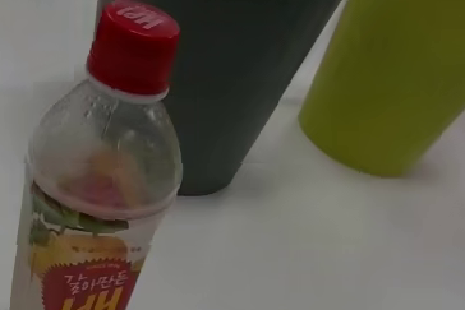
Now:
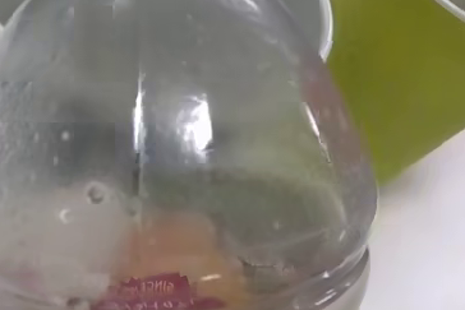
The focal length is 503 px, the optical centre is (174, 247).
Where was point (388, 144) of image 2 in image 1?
[419, 103]
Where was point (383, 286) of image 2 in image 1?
[432, 237]
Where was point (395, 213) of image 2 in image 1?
[428, 191]
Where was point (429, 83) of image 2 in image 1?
[450, 32]
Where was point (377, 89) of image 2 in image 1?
[406, 48]
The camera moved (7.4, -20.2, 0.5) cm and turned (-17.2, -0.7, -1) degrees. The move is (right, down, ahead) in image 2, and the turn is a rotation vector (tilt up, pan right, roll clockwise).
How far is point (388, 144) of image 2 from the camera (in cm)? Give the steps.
In image 1: (419, 103)
Lens distortion: small
Corrected for the turn = (419, 103) rotated by (17.2, 0.7, 1) degrees = (468, -78)
Parallax in y = -78 - 144 = -222 px
Pixels from centre = -78 - 247 = -325 px
Depth = (focal length * move down - pixels from centre * move ahead) / parallax = (503 * (-20.2) - (-325) * 0.5) / (-222) = (-10160.6 - (-162.5)) / (-222) = -9998.1 / (-222) = 45.0 cm
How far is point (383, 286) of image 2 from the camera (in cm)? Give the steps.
In image 1: (432, 237)
Lens distortion: small
Corrected for the turn = (432, 237) rotated by (17.2, 0.7, 1) degrees = (455, 85)
Parallax in y = 85 - 286 = -201 px
Pixels from centre = 85 - 247 = -162 px
Depth = (focal length * move down - pixels from centre * move ahead) / parallax = (503 * (-20.2) - (-162) * 0.5) / (-201) = (-10160.6 - (-81)) / (-201) = -10079.6 / (-201) = 50.1 cm
